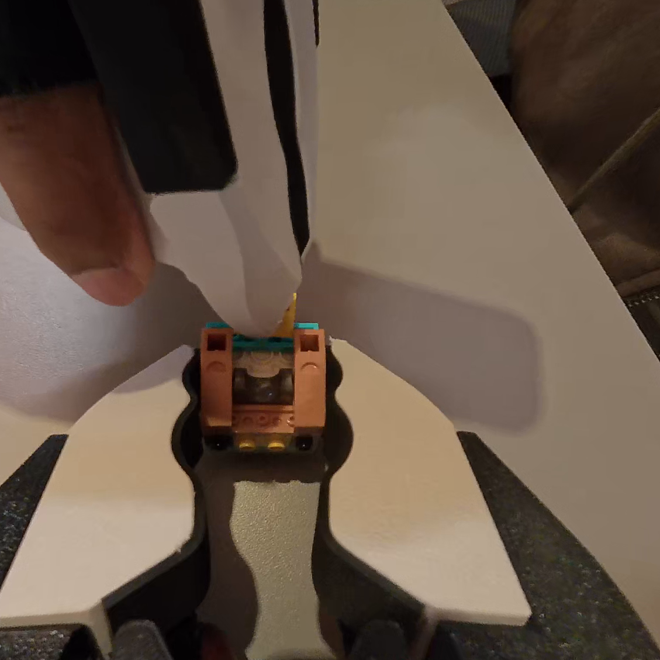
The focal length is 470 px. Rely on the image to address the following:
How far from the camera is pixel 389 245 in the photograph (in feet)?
0.67

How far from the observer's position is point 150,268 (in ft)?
0.29

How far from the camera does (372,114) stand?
23.7 cm

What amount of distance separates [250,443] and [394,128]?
0.17m

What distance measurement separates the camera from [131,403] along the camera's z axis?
9.6 cm

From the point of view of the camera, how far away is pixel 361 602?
6.7cm

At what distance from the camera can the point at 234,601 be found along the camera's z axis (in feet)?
0.43

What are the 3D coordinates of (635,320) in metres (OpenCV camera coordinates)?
(0.130, -0.002, 0.230)

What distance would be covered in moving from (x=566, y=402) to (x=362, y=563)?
5.60 inches

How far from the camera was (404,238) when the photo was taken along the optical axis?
0.676 feet

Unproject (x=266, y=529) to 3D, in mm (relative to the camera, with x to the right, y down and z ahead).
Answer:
(-21, 63, 142)

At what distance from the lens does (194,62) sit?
55 millimetres

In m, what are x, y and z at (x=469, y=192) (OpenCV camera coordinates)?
(0.058, -0.058, 0.224)

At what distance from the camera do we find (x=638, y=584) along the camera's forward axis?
157 millimetres
